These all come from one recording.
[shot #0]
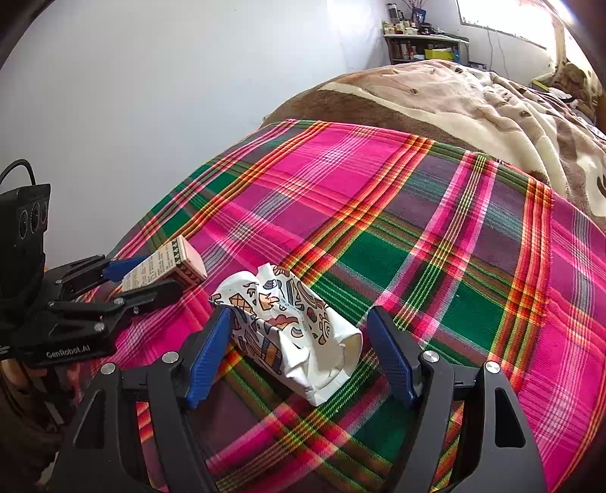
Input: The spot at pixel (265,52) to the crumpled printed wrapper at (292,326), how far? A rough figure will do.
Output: 139 centimetres
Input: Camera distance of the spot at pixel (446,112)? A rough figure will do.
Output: 36 centimetres
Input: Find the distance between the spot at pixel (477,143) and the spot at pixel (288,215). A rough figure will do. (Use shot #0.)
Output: 37 centimetres
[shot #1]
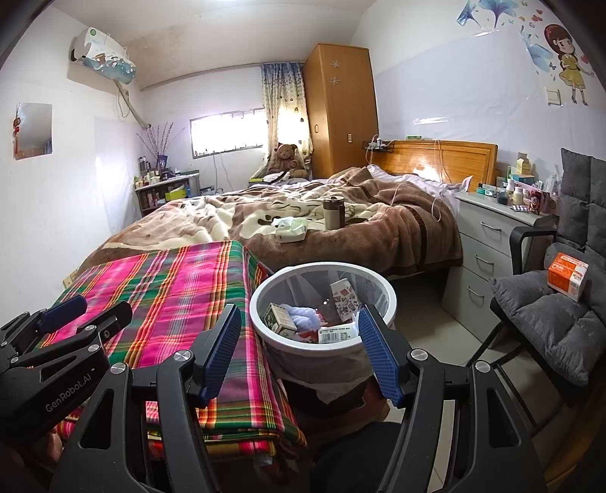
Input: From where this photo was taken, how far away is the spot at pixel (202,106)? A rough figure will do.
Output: 231 centimetres
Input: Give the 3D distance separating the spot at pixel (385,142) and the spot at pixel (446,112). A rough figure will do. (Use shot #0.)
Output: 32 centimetres
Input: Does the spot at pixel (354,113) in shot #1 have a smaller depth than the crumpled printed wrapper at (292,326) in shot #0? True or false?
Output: false
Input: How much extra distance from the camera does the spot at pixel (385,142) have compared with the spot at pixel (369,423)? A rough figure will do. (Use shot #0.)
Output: 14 centimetres
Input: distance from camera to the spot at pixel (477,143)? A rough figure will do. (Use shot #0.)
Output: 28 centimetres
